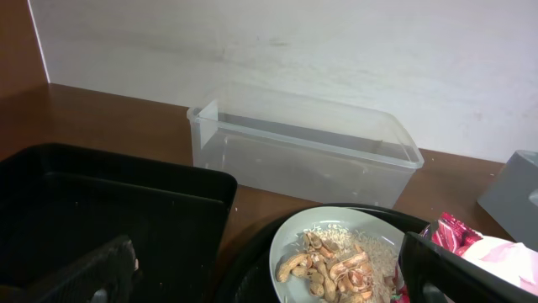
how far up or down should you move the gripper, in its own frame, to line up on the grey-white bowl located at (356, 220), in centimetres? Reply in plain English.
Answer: It's 16.3 cm down in the gripper's frame.
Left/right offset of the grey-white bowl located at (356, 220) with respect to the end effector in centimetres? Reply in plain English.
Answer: 11.3 cm right, roughly.
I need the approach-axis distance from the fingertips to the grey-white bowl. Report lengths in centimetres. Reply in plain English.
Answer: 20.9 cm.
